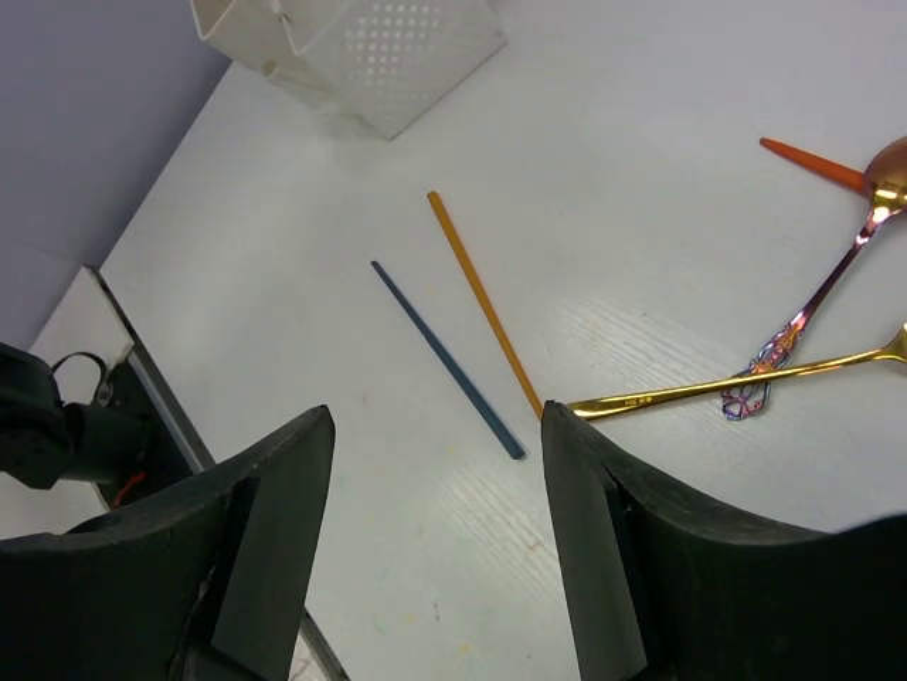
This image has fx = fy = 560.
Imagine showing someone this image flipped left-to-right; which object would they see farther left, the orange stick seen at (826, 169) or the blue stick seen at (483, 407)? The orange stick
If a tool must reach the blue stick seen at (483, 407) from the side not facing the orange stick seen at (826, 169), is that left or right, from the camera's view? Left
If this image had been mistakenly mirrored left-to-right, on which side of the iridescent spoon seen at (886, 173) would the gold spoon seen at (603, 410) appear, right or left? Right
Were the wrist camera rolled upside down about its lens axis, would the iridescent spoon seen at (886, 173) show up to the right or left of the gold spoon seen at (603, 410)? Left
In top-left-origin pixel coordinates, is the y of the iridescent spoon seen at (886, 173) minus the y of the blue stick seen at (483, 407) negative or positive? Negative
